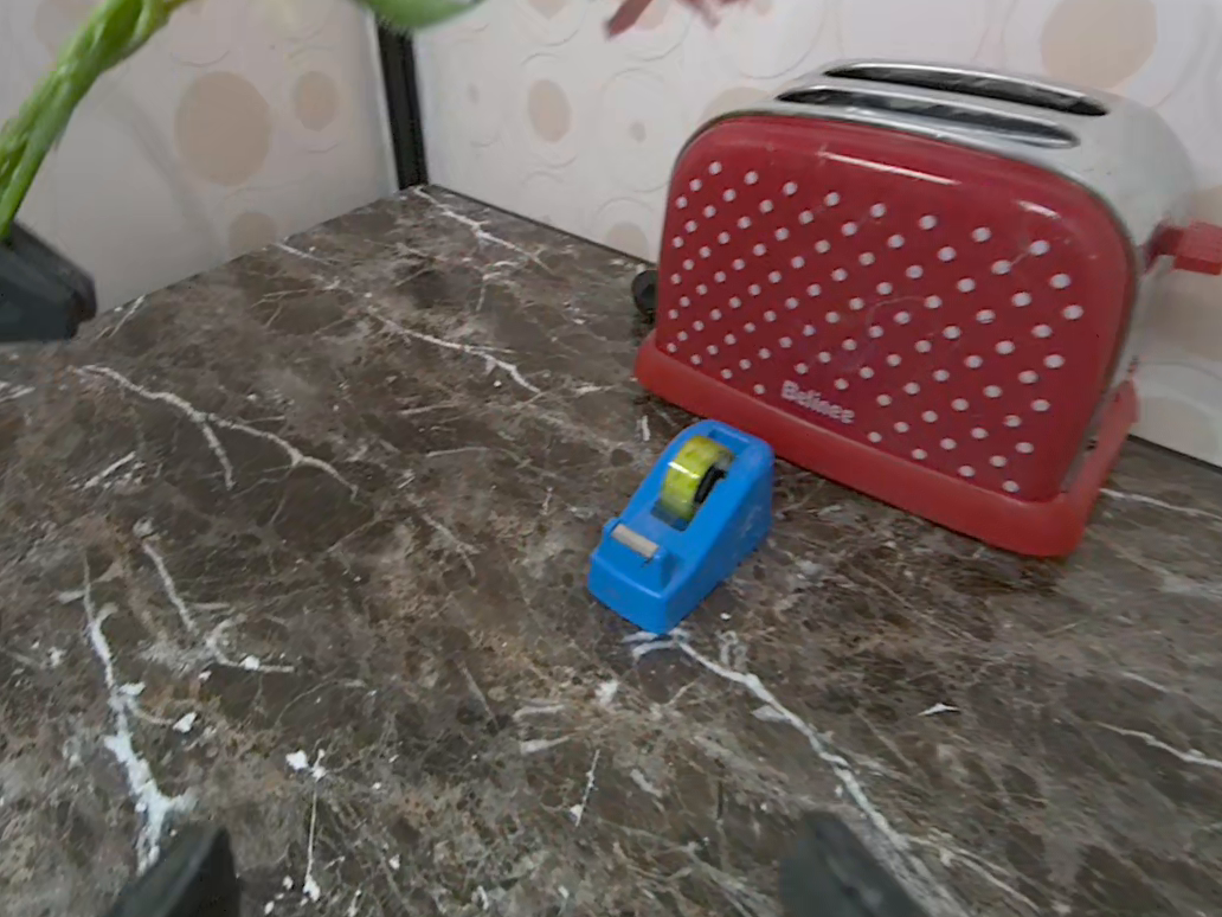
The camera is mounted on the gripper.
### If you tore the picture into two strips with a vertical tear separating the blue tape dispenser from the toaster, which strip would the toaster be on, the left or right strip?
right

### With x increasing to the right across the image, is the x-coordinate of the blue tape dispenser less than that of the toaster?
yes

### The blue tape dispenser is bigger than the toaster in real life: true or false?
false

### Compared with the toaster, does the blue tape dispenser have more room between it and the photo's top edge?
yes

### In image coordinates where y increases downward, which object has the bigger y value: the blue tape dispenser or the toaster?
the blue tape dispenser

